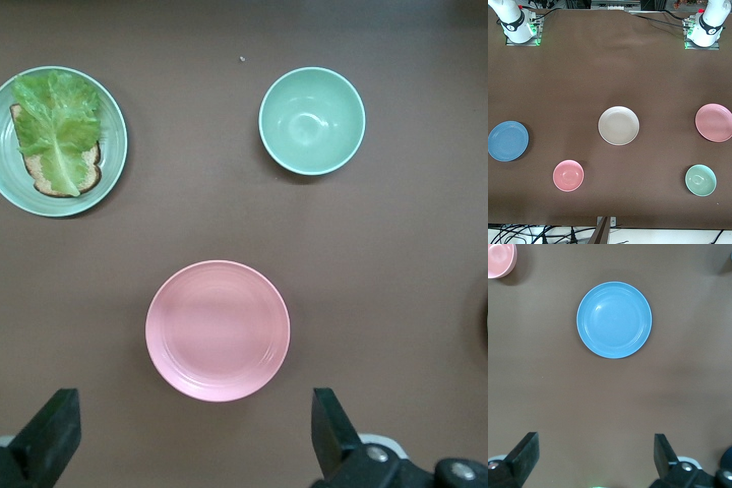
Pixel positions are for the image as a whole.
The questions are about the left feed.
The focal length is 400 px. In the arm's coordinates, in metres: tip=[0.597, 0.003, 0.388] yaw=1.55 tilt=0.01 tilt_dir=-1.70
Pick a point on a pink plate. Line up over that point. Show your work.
Pink plate: at (216, 330)
Going straight down, the gripper lands at: (217, 268)
Gap right in the image ≈ -0.003 m
Gap up in the image ≈ -0.091 m
Image right, in the arm's axes = (cos(yaw), sin(yaw)) = (cos(1.55), sin(1.55)) = (0.021, 1.000)
Image up, in the arm's axes = (-sin(yaw), cos(yaw)) = (-1.000, 0.021)
Move = gap right × image right + gap up × image up = -0.003 × (0.021, 1.000) + (-0.091) × (-1.000, 0.021) = (0.091, -0.005) m
Target = tip + move = (0.597, 0.003) + (0.091, -0.005) = (0.688, -0.002) m
Length of the move = √(0.091² + (-0.005)²) = 0.091 m
Lined up before the move (within 0.02 m)? 0.091 ≥ 0.02, so no
